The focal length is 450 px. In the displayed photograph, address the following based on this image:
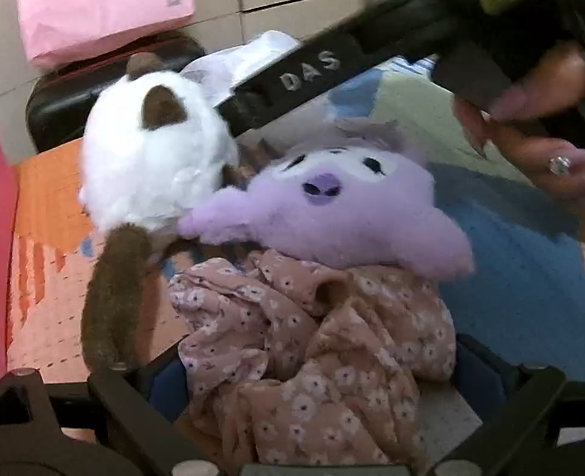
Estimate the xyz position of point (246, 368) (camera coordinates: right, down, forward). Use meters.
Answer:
(-0.013, 0.037, 0.124)

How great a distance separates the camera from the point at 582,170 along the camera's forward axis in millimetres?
150

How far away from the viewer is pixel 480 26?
0.13 metres

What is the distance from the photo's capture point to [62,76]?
28.72 inches

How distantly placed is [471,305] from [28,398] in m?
0.16

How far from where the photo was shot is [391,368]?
0.397ft

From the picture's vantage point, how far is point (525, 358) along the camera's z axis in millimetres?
151

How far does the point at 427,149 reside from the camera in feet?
0.82

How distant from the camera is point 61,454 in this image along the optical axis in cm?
5.9

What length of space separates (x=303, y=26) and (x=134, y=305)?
1.06 m

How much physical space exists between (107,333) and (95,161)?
7.2 centimetres

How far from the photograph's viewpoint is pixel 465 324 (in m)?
0.17

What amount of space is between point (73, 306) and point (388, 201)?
14.5cm

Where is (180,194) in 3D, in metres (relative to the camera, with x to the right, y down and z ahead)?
(-0.044, -0.017, 0.171)

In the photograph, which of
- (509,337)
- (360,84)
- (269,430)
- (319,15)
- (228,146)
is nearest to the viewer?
(269,430)

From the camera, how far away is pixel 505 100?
151 millimetres

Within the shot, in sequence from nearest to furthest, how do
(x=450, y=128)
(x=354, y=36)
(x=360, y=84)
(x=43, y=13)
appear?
(x=354, y=36), (x=450, y=128), (x=360, y=84), (x=43, y=13)

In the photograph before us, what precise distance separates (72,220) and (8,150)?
843 mm

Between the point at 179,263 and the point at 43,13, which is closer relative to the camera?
the point at 179,263

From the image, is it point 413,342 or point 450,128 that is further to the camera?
point 450,128

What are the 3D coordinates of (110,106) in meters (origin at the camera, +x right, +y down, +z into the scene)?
(-0.080, -0.056, 0.178)

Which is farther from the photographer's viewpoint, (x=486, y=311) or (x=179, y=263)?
(x=179, y=263)

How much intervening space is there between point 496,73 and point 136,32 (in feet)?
2.45
